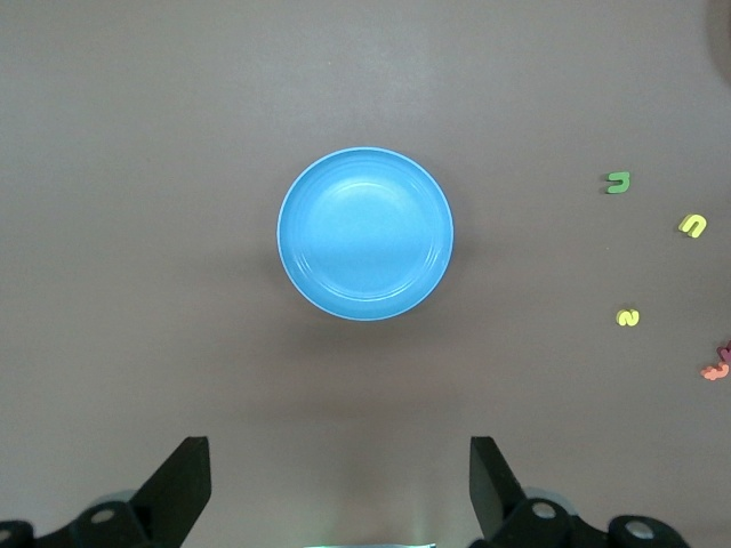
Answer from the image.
is it lined up with the blue plate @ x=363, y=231 within 1 inch or not
Options: Yes | No
No
remaining TCP advance to the blue plate?
Options: 3 inches | 6 inches | 1 inch | 14 inches
14 inches
